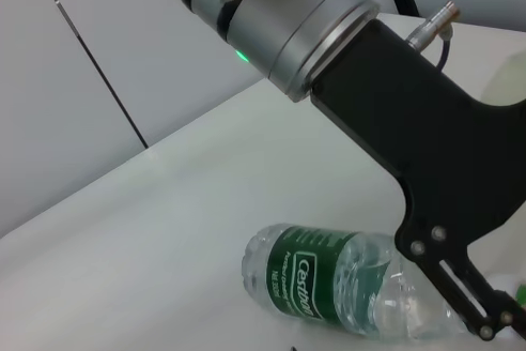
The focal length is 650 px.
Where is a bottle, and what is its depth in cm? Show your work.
Position in the image: (341, 278)
Edges: (349, 331), (363, 234)
Span in the image = √((363 − 349)² + (331 − 234)²) = 98 px
Real span ≈ 5.7 cm
Depth = focal length × real span ÷ span in the image = 650 × 5.7 ÷ 98 = 37.8 cm
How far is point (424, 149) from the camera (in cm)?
24.5
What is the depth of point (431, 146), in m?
0.245
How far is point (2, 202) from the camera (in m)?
0.803
